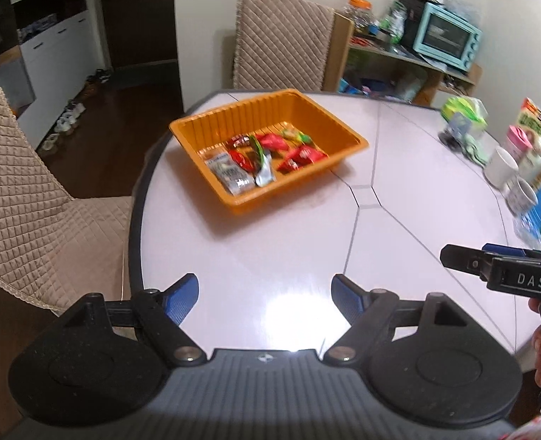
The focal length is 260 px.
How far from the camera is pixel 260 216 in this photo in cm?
39.0

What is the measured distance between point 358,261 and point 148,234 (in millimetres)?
305

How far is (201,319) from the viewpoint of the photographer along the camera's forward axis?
0.29 m

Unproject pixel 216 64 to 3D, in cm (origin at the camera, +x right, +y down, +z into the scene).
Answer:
(-30.1, -87.0, 126.6)

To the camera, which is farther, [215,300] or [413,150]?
[413,150]

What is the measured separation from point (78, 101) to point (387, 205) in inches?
105.09

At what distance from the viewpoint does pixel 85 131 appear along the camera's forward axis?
164.0 centimetres

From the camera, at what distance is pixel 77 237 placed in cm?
67.4

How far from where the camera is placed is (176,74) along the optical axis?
2.21 metres

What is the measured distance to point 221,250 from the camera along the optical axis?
0.35 m

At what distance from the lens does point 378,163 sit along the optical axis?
1.625ft

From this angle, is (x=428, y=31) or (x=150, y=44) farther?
(x=150, y=44)

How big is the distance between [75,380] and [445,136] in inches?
33.14

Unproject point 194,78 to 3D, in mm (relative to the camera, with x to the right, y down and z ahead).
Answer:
(-436, -818, 1321)

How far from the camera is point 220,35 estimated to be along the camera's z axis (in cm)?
112.4

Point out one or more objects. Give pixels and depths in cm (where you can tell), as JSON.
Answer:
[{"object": "teal oven", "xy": [448, 39], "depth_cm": 91.7}, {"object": "green bag", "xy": [464, 112]}, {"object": "pink cup", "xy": [517, 141]}, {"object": "pale table", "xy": [272, 245], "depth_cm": 36.3}, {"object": "orange tray", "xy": [336, 124], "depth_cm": 44.8}]

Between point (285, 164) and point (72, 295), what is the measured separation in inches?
26.45
